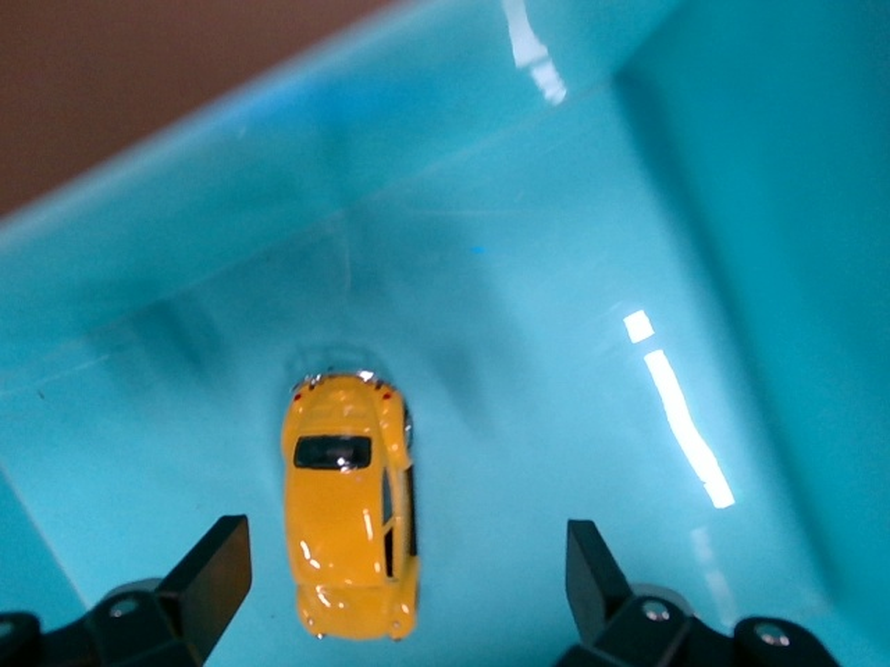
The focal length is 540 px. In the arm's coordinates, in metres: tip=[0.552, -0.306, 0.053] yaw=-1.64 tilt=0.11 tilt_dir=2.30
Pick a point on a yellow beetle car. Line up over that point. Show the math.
Yellow beetle car: at (348, 507)
Spot straight below the gripper: (429, 460)
Gap right in the image ~ -0.024 m
Gap up in the image ~ -0.002 m
Image right, in the arm's axes = (cos(yaw), sin(yaw)) = (cos(-1.64), sin(-1.64)) = (-0.069, -0.998)
Image up, in the arm's axes = (-sin(yaw), cos(yaw)) = (0.998, -0.069)
Move = gap right * image right + gap up * image up = -0.024 * (-0.069, -0.998) + (-0.002) * (0.998, -0.069) = (0.000, 0.024) m
New position = tip + move = (0.552, -0.306) + (0.000, 0.024) = (0.552, -0.282) m
Distance to move = sqrt(0.000**2 + 0.024**2) = 0.024 m
Already lined up (within 0.02 m)? 0.024 >= 0.02, so no
